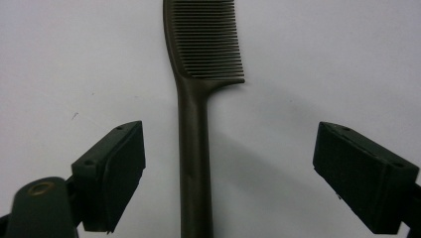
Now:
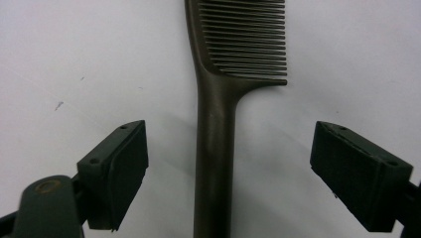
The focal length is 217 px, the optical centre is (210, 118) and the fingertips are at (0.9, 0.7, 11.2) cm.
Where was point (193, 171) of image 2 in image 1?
[178, 169]
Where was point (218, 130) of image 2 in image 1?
[193, 125]
